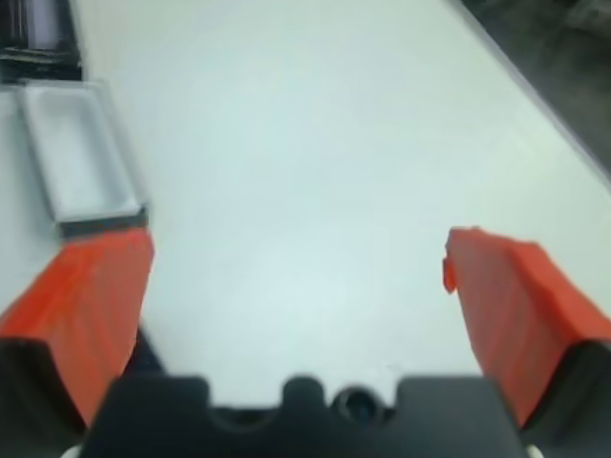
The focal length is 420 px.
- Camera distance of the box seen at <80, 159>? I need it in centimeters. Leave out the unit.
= 23.7
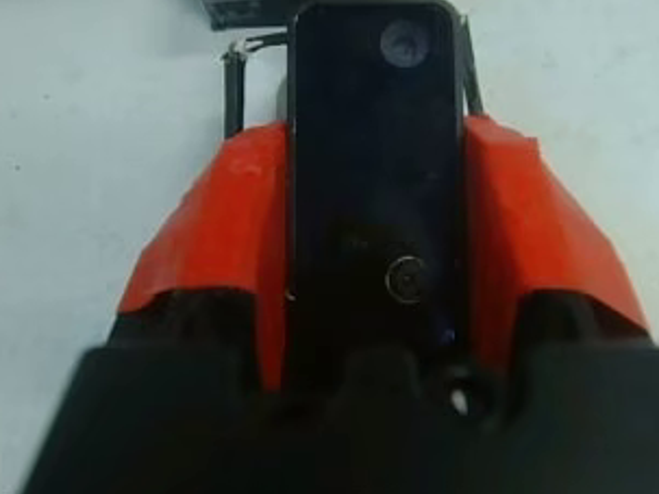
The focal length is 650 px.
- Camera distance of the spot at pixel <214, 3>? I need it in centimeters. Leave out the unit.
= 15.4
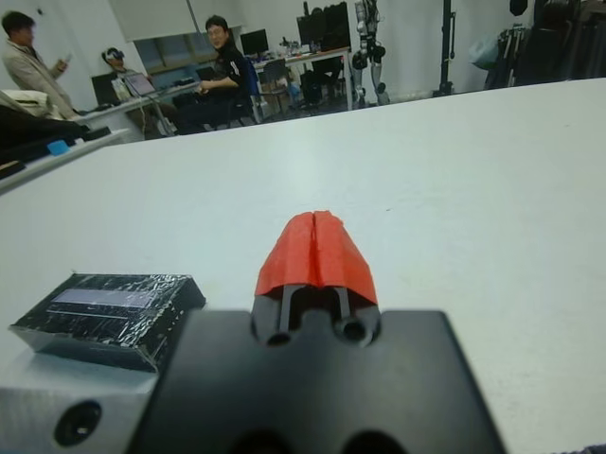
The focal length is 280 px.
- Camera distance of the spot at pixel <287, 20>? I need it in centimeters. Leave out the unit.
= 278.3
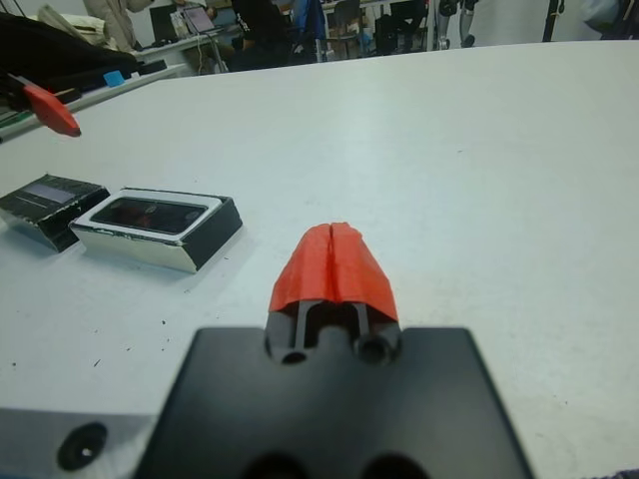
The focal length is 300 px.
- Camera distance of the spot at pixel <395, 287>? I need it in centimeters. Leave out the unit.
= 14.1
